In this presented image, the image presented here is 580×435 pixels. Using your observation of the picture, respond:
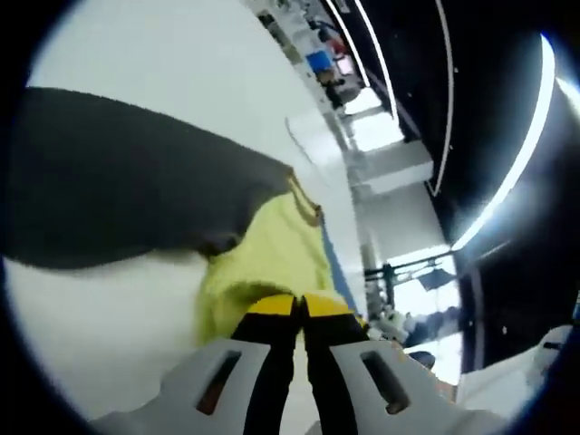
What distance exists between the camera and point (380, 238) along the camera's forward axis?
4.53m

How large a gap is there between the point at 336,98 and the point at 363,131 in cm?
346.7

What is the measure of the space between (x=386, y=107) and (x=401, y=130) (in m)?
1.04

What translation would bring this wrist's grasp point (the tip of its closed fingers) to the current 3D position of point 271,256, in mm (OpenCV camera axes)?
(-28, -2, 88)

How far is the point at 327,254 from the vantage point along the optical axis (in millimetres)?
406

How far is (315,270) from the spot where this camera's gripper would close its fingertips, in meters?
0.21

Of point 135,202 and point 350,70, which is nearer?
point 135,202

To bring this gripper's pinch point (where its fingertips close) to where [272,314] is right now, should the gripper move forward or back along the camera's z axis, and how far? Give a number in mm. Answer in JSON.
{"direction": "back", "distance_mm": 40}

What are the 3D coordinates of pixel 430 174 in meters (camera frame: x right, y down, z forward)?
(3.282, -0.958, 3.903)

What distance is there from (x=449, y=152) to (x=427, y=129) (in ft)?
2.88

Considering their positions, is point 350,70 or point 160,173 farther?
point 350,70

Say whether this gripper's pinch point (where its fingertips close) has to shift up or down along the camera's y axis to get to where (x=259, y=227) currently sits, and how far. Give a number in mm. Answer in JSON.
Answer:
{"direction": "up", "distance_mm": 35}

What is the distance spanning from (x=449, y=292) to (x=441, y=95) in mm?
3804

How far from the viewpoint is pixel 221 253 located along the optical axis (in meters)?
0.14

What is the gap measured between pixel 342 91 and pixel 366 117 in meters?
1.87

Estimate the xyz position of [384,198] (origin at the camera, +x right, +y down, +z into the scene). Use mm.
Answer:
(2376, -385, 4902)

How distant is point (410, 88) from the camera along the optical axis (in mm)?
3245

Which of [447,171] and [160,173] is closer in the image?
[160,173]

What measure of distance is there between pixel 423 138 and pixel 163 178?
16.910 ft

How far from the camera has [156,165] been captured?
10.5 centimetres

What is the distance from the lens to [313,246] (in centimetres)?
32.6

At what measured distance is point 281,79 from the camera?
47.4 cm

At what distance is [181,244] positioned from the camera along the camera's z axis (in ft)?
0.37

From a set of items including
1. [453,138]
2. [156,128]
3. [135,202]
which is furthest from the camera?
[453,138]

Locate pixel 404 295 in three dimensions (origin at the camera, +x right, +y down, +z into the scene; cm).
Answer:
(214.4, 166.9, 318.2)

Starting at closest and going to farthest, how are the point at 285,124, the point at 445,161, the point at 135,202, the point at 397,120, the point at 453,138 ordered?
the point at 135,202
the point at 285,124
the point at 453,138
the point at 445,161
the point at 397,120

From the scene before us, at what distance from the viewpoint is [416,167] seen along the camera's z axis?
146.41 inches
